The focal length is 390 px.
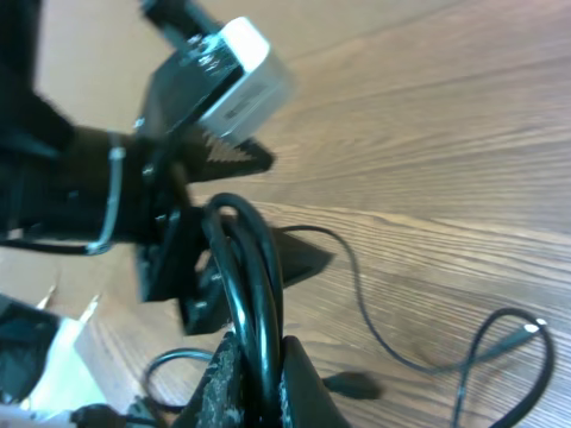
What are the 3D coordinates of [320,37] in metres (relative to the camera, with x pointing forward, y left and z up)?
(0.798, -0.072, 0.366)

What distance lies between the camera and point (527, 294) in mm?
335

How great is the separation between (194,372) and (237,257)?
53.8 cm

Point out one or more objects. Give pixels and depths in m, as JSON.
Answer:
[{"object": "plug", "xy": [515, 339], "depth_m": 0.323}]

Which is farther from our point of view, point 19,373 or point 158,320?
point 19,373

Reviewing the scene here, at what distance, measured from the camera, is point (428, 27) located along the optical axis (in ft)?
2.032

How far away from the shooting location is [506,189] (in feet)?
1.297

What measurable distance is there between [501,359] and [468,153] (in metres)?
0.230

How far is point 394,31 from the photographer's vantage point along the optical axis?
2.236ft

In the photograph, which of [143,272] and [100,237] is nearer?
[100,237]

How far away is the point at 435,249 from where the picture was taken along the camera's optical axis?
1.356 ft

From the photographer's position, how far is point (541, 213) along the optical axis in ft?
1.186

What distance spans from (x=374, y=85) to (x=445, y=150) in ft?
0.722

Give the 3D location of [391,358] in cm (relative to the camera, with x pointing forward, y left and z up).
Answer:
(38.2, -10.5, -14.2)

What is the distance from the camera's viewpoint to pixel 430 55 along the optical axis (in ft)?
1.916

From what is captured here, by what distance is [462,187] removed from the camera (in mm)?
430

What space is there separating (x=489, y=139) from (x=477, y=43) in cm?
18.0

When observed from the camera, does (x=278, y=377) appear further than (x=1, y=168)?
No
